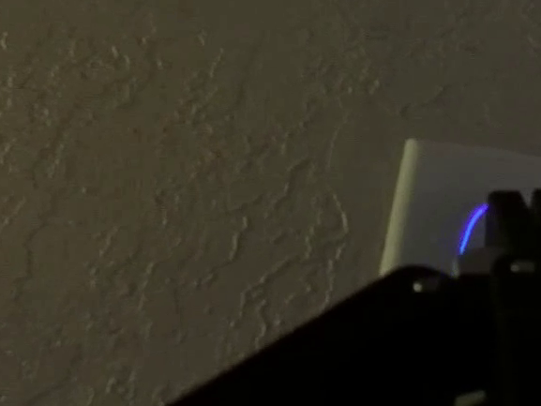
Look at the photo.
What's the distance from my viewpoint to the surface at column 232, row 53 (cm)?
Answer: 22.5
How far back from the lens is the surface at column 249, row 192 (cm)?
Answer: 19.5
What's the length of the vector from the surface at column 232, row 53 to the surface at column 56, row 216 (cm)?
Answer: 7.2
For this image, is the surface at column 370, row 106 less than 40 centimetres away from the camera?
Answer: yes
